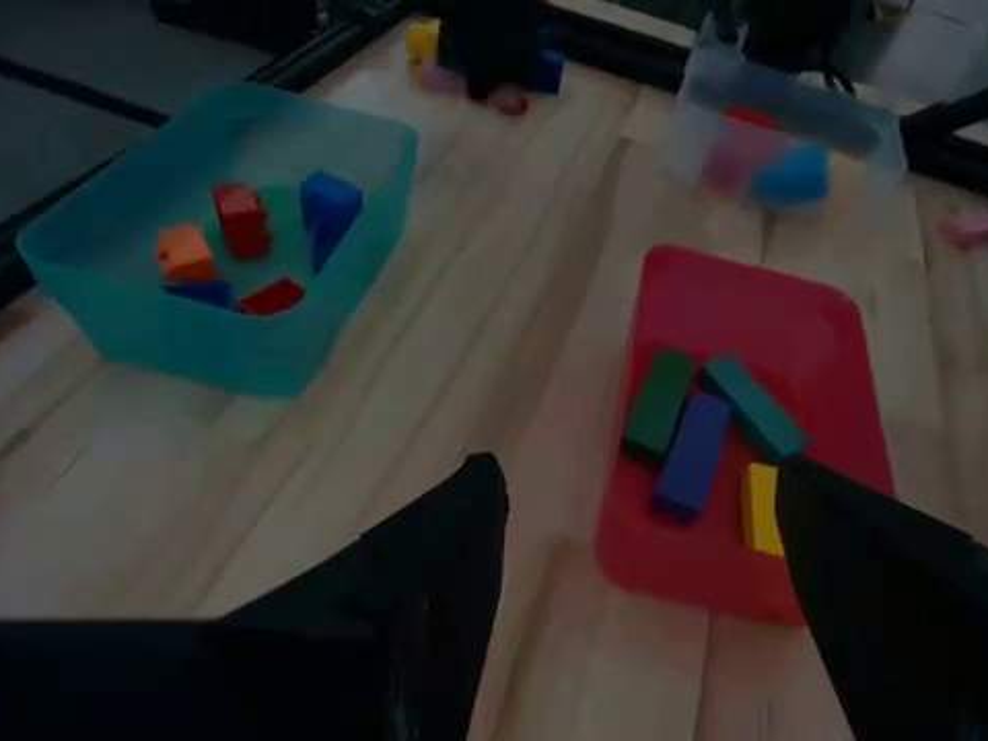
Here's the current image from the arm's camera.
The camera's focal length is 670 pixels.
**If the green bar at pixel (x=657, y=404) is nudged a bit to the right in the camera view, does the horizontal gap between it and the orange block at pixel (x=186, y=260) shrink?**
no

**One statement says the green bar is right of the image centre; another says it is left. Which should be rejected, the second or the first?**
the second

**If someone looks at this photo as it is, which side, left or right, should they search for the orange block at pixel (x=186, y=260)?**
left

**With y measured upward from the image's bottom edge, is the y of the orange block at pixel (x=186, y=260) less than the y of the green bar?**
no

